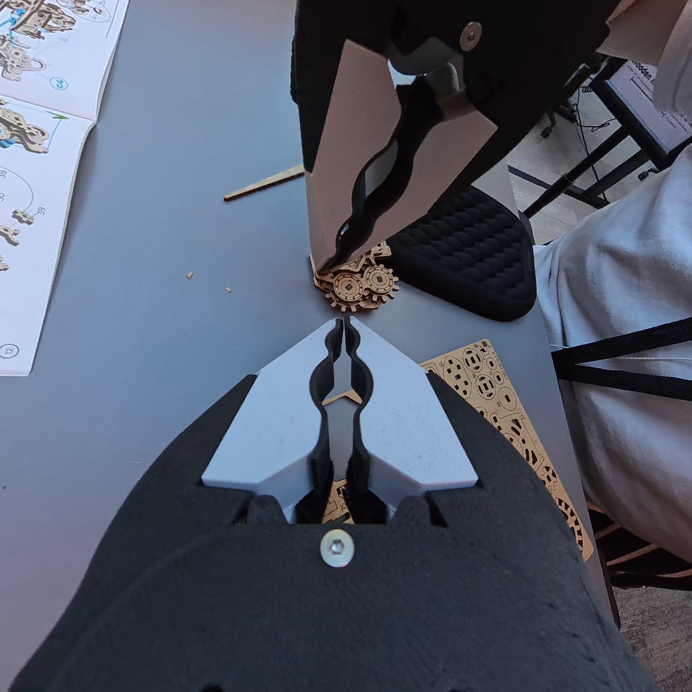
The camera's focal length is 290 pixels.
[INFO] Euclidean the spot at pixel (451,302)–the spot at pixel (202,471) (m): 0.215
[INFO] Euclidean the spot at pixel (650,668)–the spot at pixel (29,480) (m): 1.903
[INFO] Euclidean the spot at pixel (683,607)–the spot at pixel (582,91) (m): 3.637
[INFO] camera-to-spot at pixel (29,480) distance (m): 0.114
[INFO] greater camera distance (the spot at pixel (650,668), the spot at pixel (582,91)): spot at pixel (582,91)
[INFO] closer one (the spot at pixel (202,471), the spot at pixel (451,302)): spot at pixel (202,471)
[INFO] shallower of the spot at pixel (41,328) and the spot at pixel (683,607): spot at pixel (41,328)
